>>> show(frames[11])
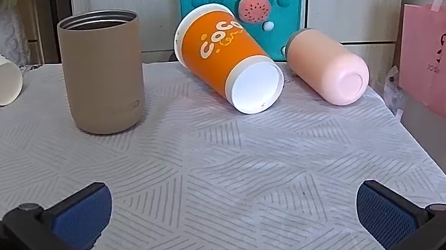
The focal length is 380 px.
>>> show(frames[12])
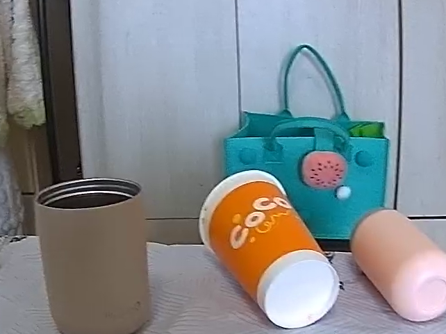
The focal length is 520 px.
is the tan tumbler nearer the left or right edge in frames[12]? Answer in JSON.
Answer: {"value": "left"}
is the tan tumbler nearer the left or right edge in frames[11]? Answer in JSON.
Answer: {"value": "left"}
